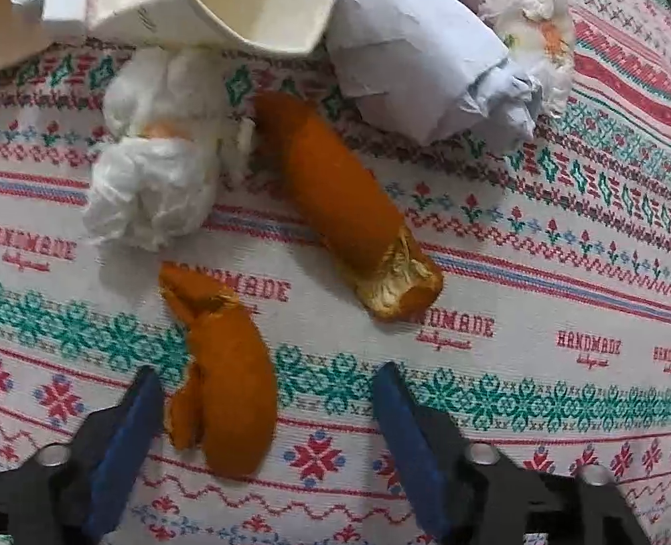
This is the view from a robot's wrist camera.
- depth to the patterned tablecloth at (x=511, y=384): 13.0 centimeters
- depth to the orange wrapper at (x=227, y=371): 9.8 centimeters
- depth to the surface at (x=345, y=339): 12.2 centimeters
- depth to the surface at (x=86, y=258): 11.1 centimeters
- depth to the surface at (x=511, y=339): 13.2 centimeters
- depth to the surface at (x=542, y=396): 13.2 centimeters
